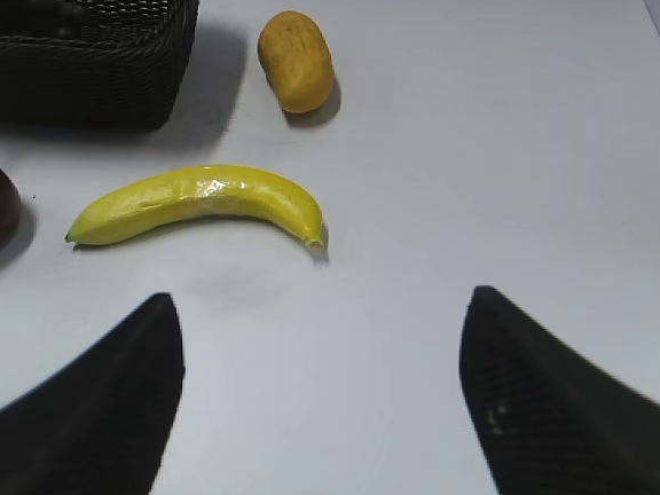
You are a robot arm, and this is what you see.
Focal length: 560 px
Which is nearer to us in this shot, the surface at (550,55) or the surface at (552,269)?
A) the surface at (550,55)
B) the surface at (552,269)
B) the surface at (552,269)
Tell me the distance from the viewpoint to the banana at (197,203).
A) 876 mm
B) 418 mm
C) 605 mm
B) 418 mm
Find out if the surface at (364,112) is farther than 1200 mm from the camera
A) Yes
B) No
B) No
I wonder if the surface at (448,389) is further away from the camera than the surface at (500,117).
A) Yes
B) No
B) No
